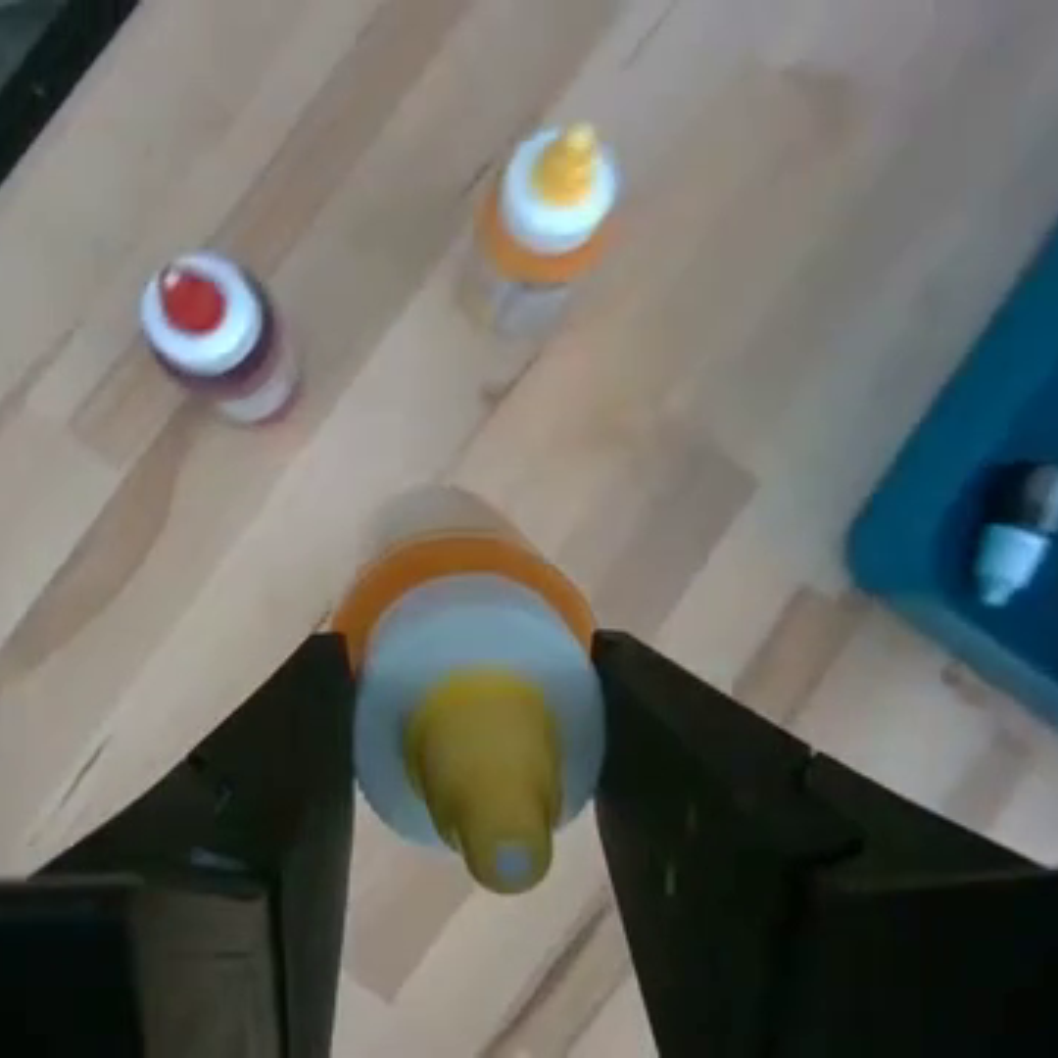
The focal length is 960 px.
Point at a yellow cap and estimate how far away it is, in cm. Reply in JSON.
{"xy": [483, 739], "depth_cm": 9.3}
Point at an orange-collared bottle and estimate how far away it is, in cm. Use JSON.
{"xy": [551, 204], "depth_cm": 23.1}
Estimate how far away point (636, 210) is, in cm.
32.9
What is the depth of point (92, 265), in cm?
33.0
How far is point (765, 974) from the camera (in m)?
0.066
